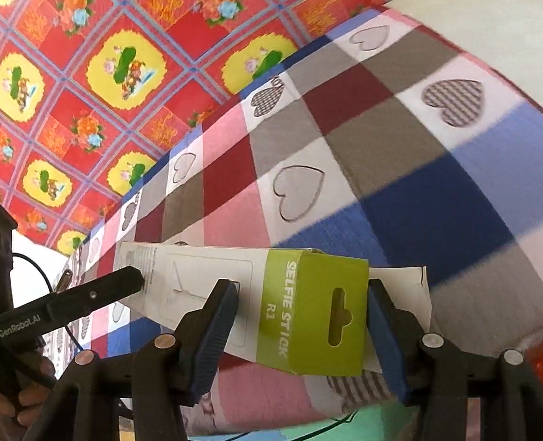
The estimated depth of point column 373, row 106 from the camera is 22 cm.
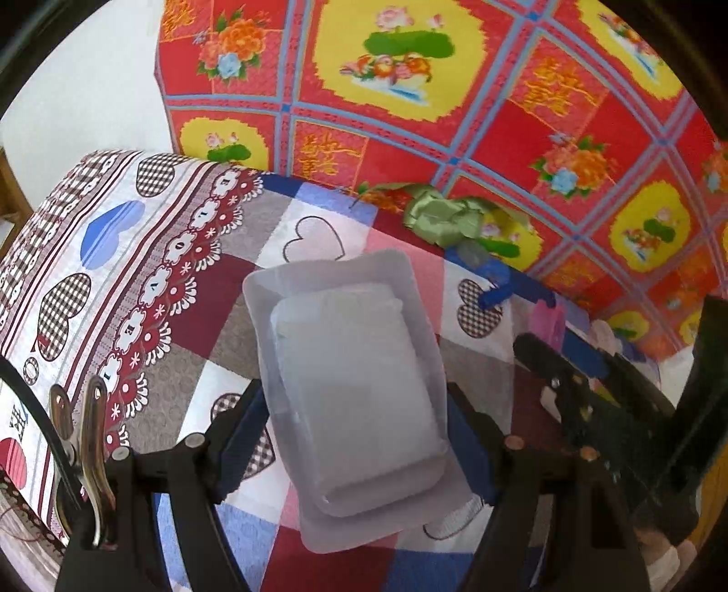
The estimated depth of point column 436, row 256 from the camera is 24 cm.
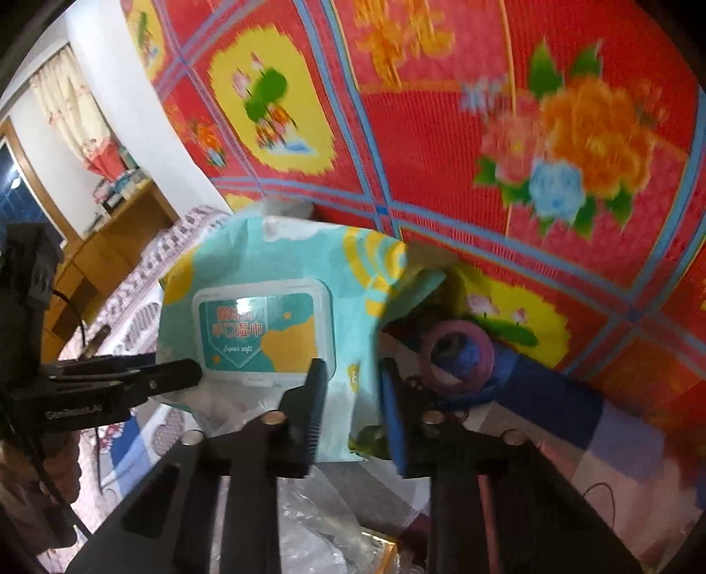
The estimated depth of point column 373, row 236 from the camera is 13 cm.
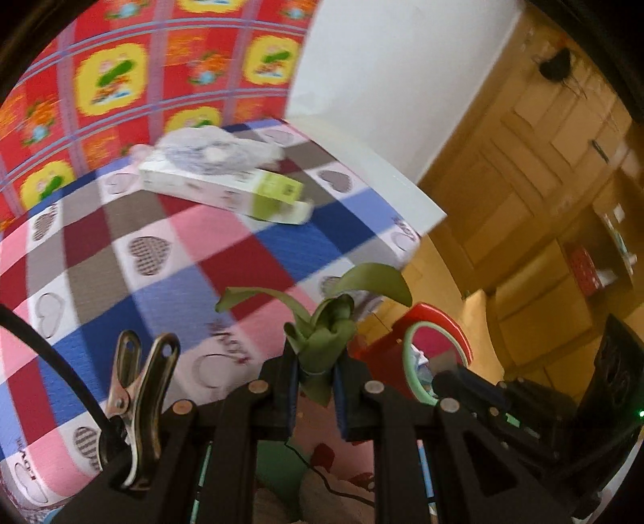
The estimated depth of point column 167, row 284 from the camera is 21 cm.
